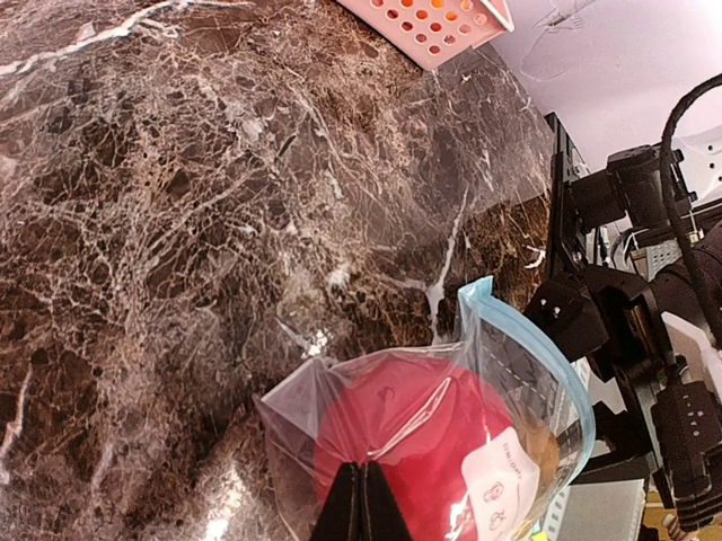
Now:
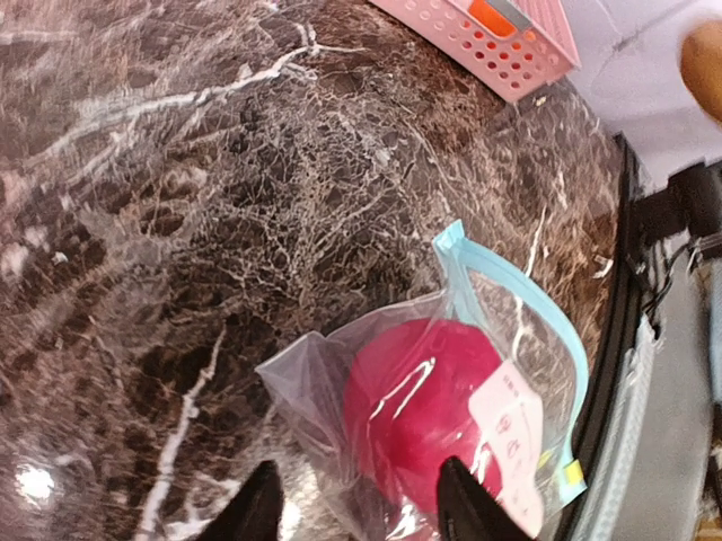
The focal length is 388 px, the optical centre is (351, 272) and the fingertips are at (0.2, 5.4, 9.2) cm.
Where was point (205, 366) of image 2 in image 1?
[12, 420]
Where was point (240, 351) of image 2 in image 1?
[51, 398]
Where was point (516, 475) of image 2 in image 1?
out of view
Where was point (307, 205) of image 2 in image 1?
[140, 196]
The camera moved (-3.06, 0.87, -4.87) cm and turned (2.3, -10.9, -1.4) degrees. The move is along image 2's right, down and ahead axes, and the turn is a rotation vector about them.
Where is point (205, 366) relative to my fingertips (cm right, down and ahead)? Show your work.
In image 1: (12, 420)
Lens distortion: too large to triangulate
Depth ≈ 14.7 cm
Right of the camera ≈ -5.9 cm
Down from the camera ≈ 3.9 cm
From the fingertips = (right, down, depth) - fingertips = (-5.9, 3.9, 14.7) - (0.2, 5.4, 9.2) = (-6.1, -1.5, 5.5) cm
If I closed now, would that point be between the fingertips? no
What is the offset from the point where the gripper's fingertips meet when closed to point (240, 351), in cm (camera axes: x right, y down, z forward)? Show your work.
In image 1: (51, 398)
Lens distortion: too large to triangulate
Depth ≈ 15.6 cm
Right of the camera ≈ -4.6 cm
Down from the camera ≈ 3.3 cm
From the fingertips = (right, down, depth) - fingertips = (-4.6, 3.3, 15.6) - (0.2, 5.4, 9.2) = (-4.8, -2.1, 6.4) cm
If I closed now, would that point be between the fingertips? no
